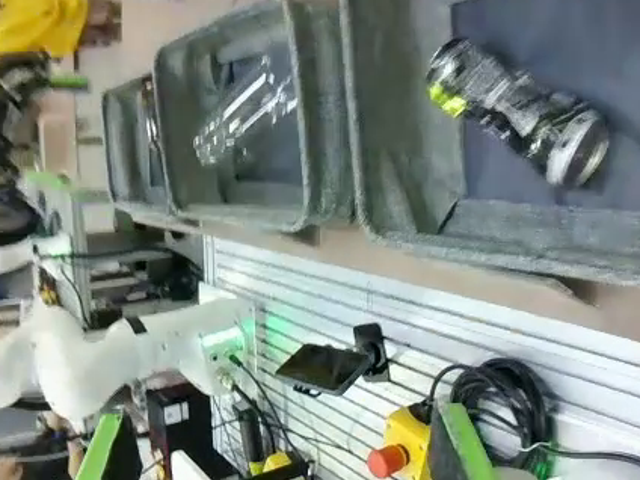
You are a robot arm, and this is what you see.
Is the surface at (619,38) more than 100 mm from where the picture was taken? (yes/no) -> Yes.
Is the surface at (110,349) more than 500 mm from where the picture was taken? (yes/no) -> Yes.
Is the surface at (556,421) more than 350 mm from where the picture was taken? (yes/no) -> Yes.
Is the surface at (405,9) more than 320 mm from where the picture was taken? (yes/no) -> Yes.
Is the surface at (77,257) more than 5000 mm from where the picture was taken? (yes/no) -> No.
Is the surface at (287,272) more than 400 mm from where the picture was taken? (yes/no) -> Yes.
